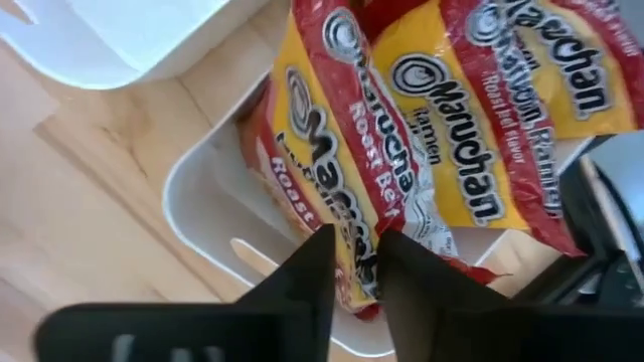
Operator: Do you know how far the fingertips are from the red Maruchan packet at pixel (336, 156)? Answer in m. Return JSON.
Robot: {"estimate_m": 0.030}
